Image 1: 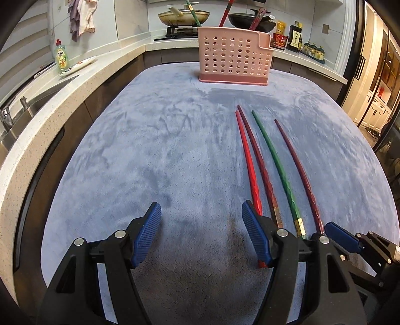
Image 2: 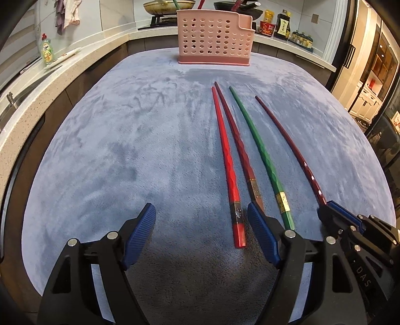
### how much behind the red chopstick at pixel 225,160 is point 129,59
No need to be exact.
roughly 22 centimetres

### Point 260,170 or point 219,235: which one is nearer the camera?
point 219,235

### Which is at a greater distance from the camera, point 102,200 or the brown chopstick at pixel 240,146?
the brown chopstick at pixel 240,146

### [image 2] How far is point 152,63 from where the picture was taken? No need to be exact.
roughly 32 centimetres

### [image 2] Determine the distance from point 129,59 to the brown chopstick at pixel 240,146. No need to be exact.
roughly 45 centimetres

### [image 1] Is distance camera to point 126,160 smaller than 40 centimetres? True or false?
true

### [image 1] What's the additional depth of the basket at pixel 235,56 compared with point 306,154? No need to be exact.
roughly 9 centimetres

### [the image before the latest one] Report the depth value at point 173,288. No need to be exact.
roughly 10 centimetres

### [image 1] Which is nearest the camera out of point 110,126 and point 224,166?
point 224,166

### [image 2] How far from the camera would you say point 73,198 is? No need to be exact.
roughly 12 centimetres

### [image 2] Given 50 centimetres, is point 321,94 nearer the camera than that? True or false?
true

